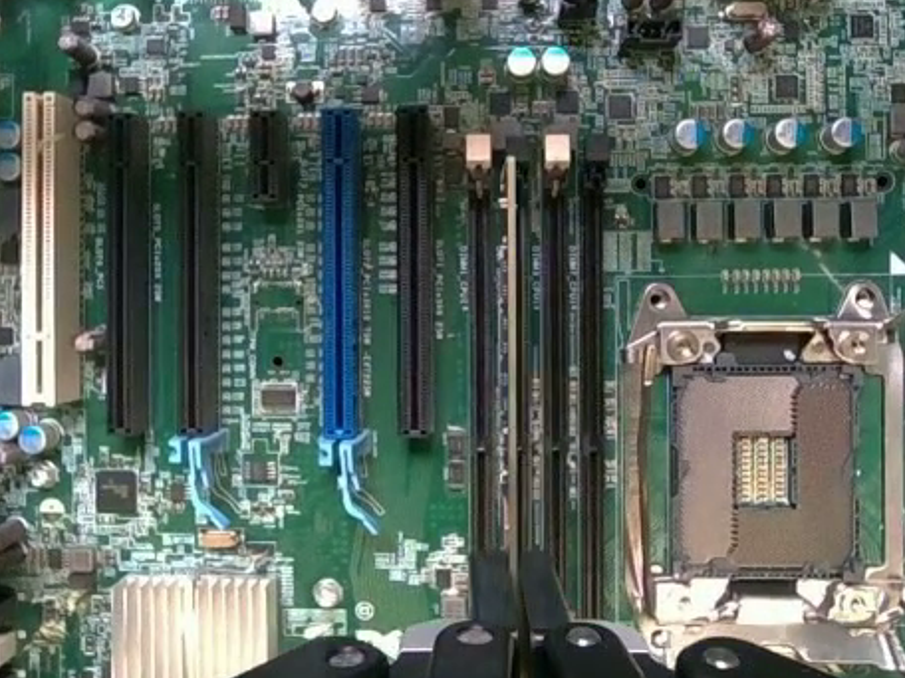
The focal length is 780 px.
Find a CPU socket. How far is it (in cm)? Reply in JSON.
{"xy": [767, 464], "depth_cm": 21.6}
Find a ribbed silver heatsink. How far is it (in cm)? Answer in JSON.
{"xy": [197, 633], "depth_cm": 21.6}
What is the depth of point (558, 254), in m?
0.215
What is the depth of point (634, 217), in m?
0.218
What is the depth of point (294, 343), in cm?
22.3
